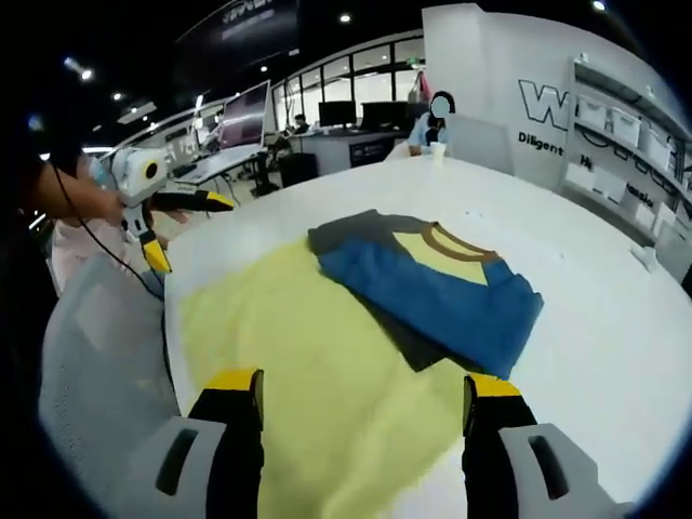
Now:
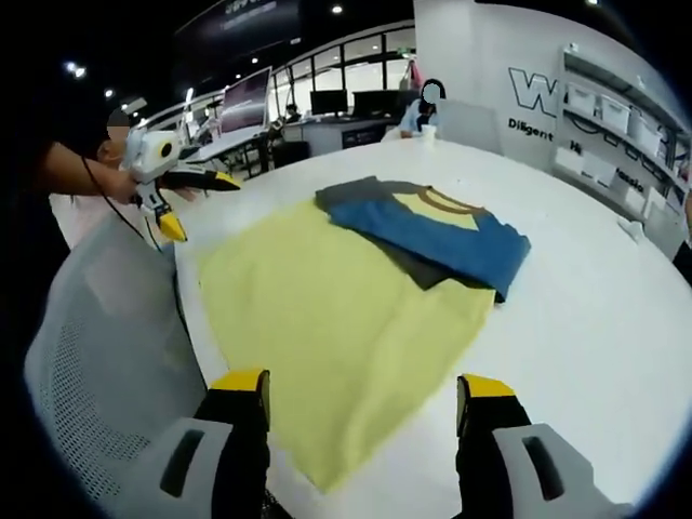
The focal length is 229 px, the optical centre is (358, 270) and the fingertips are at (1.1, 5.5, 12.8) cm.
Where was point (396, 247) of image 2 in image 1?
[390, 314]
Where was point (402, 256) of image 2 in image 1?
[396, 327]
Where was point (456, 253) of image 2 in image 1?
[458, 322]
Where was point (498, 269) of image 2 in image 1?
[502, 348]
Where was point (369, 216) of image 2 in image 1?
[364, 268]
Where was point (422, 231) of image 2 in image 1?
[422, 290]
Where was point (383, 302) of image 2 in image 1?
[369, 386]
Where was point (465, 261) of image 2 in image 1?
[466, 334]
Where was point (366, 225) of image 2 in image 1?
[359, 282]
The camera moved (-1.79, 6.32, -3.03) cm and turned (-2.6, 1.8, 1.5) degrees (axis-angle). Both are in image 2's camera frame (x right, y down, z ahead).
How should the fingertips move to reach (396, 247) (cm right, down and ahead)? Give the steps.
Same point in image 1: (390, 314)
Lens distortion: small
Corrected for the turn = (390, 314) rotated by (2.6, -1.8, -1.5) degrees = (383, 302)
Parallax in y = 302 − 247 = 55 px
Pixels from centre = 302 − 270 = 32 px
Depth = (focal length × move down − pixels from centre × move ahead) ÷ parallax = (229 × 6.32 − 32 × (-3.03)) ÷ 55 = (1447.28 − (-96.96)) ÷ 55 = 1544.24 ÷ 55 = 28.1 cm
Right of the camera = (x − centre x) × depth ÷ focal length = (396 − 358) × 28.1 ÷ 229 = 4.7 cm
Down from the camera = (y − centre y) × depth ÷ focal length = (247 − 270) × 28.1 ÷ 229 = -2.8 cm
Offset = (right, down, depth) − fingertips = (4.7, -2.8, 28.1) − (1.1, 5.5, 12.8) = (3.6, -8.3, 15.3) cm
Between the fingers? no
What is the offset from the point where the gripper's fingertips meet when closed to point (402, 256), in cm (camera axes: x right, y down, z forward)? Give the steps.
Same point in image 1: (396, 327)
Lens distortion: small
Corrected for the turn = (396, 327) rotated by (2.6, -1.8, -1.5) degrees = (390, 315)
Parallax in y = 315 − 256 = 59 px
Pixels from centre = 315 − 270 = 45 px
Depth = (focal length × move down − pixels from centre × move ahead) ÷ parallax = (229 × 6.32 − 45 × (-3.03)) ÷ 59 = (1447.28 − (-136.35)) ÷ 59 = 1583.63 ÷ 59 = 26.8 cm
Right of the camera = (x − centre x) × depth ÷ focal length = (402 − 358) × 26.8 ÷ 229 = 5.1 cm
Down from the camera = (y − centre y) × depth ÷ focal length = (256 − 270) × 26.8 ÷ 229 = -1.6 cm
Offset = (right, down, depth) − fingertips = (5.1, -1.6, 26.8) − (1.1, 5.5, 12.8) = (4.0, -7.1, 14.0) cm
Between the fingers? no
